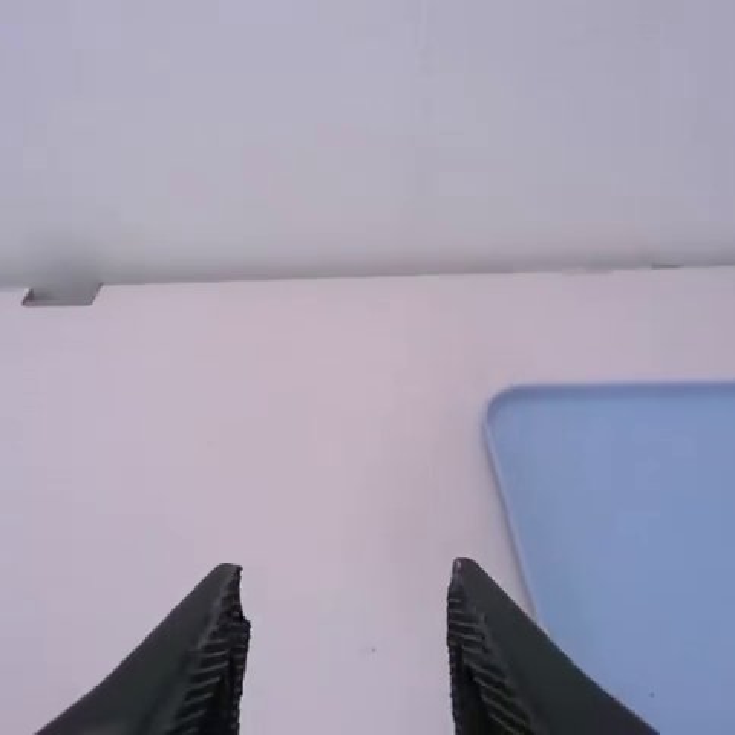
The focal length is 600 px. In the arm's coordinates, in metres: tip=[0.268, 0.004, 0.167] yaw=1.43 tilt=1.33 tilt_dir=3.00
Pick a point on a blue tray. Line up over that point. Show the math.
Blue tray: pixel (669, 506)
Spot straight below the gripper: below the image
Error right in the image ≈ 0.189 m
Error up in the image ≈ 0.174 m
Image right, in the arm's axes = (cos(yaw), sin(yaw)) = (cos(1.43), sin(1.43)) = (0.140, 0.990)
Image up, in the arm's axes = (-sin(yaw), cos(yaw)) = (-0.990, 0.140)
Move = error right × image right + error up × image up = 0.189 × (0.140, 0.990) + 0.174 × (-0.990, 0.140) = (-0.146, 0.211) m
Goal = tip + move = (0.268, 0.004) + (-0.146, 0.211) = (0.122, 0.215) m
Distance to move = √((-0.146)² + 0.211²) = 0.257 m
Lined up before the move (within 0.02 m)? 0.257 ≥ 0.02, so no
